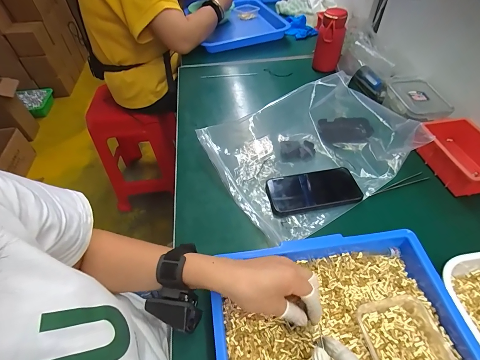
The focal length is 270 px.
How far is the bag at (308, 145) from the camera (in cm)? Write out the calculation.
Opposite edges: (252, 223), (419, 122)
Actual size: about 37.2 cm
Size in pixels = sqrt((419 - 252)^2 + (223 - 122)^2) = 195 px
Depth = focal length * actual size / size in pixels = 270 * 37.2 / 195 = 51.5 cm
